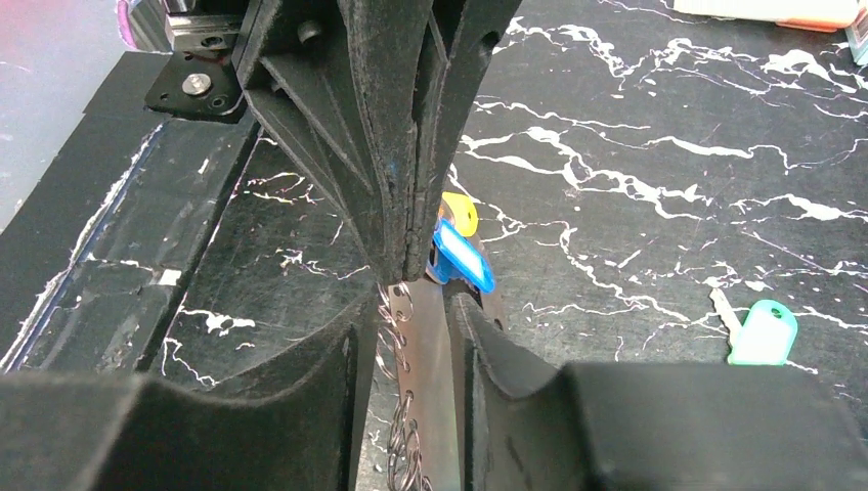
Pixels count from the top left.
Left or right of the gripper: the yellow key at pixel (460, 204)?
right
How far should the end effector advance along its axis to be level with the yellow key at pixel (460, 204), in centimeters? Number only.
9.8
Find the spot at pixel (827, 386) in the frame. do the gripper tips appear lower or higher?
higher
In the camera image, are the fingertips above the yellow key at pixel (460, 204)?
no
